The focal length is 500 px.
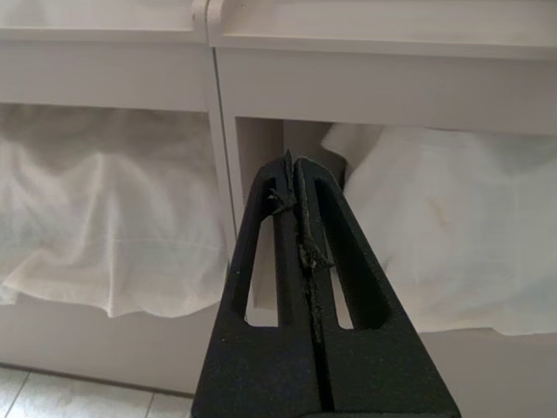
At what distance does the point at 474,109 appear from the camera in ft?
1.752

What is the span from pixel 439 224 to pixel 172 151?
1.449 ft

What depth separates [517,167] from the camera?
697 mm

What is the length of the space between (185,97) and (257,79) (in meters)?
0.093

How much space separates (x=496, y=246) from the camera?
767 millimetres

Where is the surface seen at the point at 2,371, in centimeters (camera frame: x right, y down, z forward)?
(-68.3, 40.0, 119.4)

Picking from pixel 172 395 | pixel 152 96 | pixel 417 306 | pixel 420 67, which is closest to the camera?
pixel 420 67

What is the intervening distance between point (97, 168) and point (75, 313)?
319 mm

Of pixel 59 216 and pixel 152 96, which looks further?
pixel 59 216

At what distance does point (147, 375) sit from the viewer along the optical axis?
43.10 inches

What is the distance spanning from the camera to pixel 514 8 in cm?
52.7

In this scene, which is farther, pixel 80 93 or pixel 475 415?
pixel 475 415

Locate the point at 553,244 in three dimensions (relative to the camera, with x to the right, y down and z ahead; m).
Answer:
(0.393, 0.051, 0.740)

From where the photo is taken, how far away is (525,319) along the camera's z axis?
2.638 ft

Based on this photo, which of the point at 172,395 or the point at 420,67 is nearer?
the point at 420,67

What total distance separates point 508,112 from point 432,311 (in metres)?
0.380

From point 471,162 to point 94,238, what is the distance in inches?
24.44

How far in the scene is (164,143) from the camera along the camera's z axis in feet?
2.758

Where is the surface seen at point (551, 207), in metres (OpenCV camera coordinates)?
(0.377, -0.002, 0.716)

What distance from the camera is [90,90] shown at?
1.937 feet

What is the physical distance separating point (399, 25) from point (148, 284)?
0.600 meters

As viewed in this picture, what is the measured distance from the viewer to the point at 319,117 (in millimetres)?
572

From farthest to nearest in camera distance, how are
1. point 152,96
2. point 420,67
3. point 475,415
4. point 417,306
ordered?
point 475,415 > point 417,306 > point 152,96 > point 420,67
